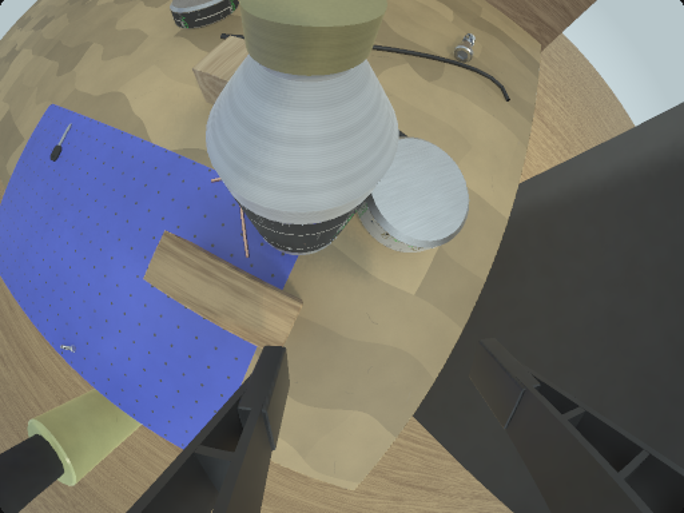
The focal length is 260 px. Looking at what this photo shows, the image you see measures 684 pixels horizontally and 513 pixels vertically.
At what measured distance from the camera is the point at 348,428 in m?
0.179

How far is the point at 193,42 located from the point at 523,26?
60.3cm

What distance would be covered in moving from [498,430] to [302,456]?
0.396 metres

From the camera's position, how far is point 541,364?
356 mm

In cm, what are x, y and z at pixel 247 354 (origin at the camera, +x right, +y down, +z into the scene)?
(-6.8, 7.1, 17.4)

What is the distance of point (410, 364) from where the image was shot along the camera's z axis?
193 mm

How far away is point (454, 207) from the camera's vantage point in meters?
0.175

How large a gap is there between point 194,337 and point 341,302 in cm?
11.4

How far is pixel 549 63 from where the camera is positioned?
1.419 meters

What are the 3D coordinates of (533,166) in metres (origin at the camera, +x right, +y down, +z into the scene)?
(1.062, -0.499, 1.134)

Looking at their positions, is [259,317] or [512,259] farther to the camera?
[512,259]

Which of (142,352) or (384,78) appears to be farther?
(384,78)

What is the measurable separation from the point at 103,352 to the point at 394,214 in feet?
0.863

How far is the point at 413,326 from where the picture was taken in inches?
7.72

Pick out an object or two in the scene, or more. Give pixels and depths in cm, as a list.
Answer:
- block (222,291): 13.3 cm
- bolt (464,50): 22.5 cm
- hex key (243,225): 18.1 cm
- can (417,199): 17.0 cm
- bottle (303,120): 5.6 cm

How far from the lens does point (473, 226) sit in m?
0.216

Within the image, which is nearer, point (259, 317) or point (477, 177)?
point (259, 317)

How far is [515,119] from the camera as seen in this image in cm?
24.7
